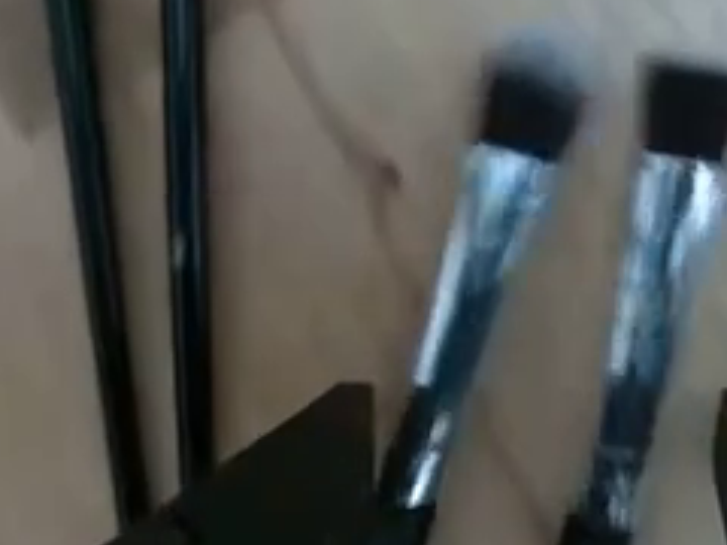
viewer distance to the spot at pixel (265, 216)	115 millimeters
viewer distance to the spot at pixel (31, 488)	124 millimeters
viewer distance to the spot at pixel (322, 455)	87 millimeters
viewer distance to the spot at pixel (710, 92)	105 millimeters
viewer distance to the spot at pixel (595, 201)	109 millimeters
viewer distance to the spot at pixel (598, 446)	111 millimeters
